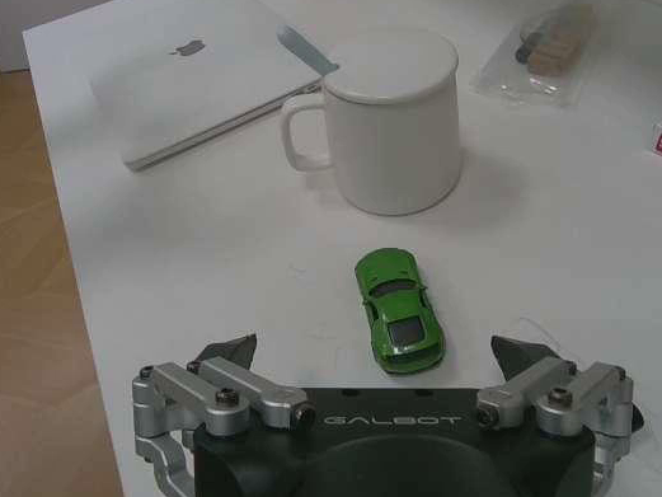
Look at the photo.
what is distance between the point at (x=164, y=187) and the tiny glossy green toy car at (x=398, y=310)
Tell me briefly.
Somewhere around 0.234 m.
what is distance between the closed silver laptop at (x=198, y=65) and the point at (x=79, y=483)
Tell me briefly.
Somewhere around 0.893 m.
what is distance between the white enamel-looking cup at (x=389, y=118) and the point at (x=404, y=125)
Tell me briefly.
Somewhere around 0.010 m.
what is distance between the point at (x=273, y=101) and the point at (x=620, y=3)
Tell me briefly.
Somewhere around 0.357 m.
